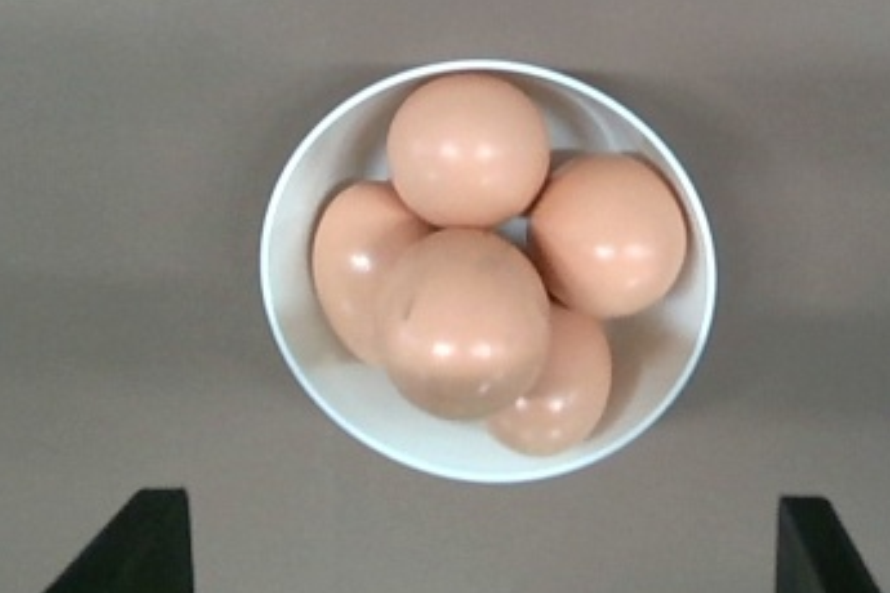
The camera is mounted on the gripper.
<question>Is the orange-brown egg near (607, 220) down or up from the bowl near (659, 344), going by the image?</question>
<answer>Up.</answer>
<question>Which way — right or left — should the gripper move to line up with the bowl near (659, 344)?</question>
<answer>Right.</answer>
<question>If the gripper moves 1 inch forward, will its fingertips overshoot the orange-brown egg?</question>
<answer>Nope.</answer>
<question>jaws left of the orange-brown egg?</question>
<answer>Yep.</answer>
